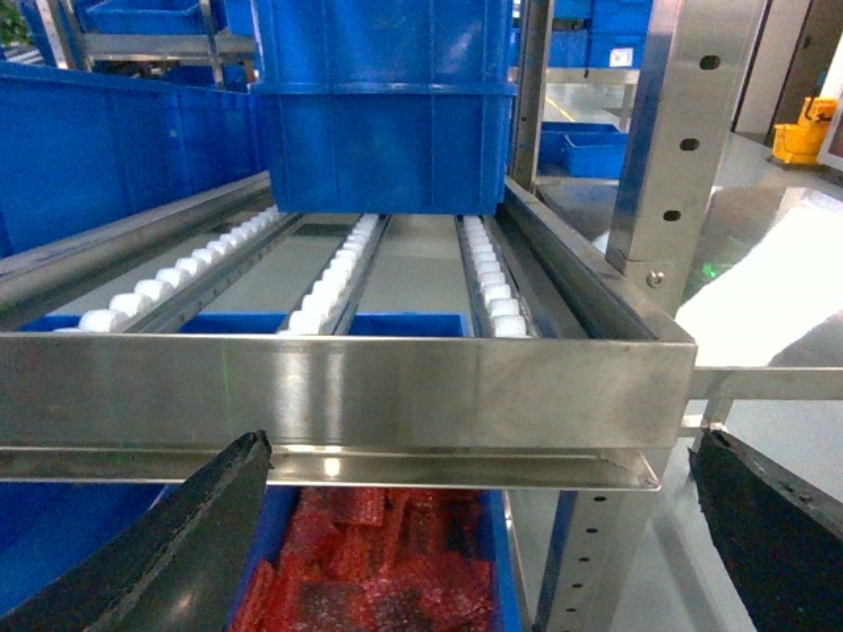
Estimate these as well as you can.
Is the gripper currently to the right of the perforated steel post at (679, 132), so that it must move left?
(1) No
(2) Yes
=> (1) No
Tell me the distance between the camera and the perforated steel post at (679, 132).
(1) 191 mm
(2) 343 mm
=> (2) 343 mm
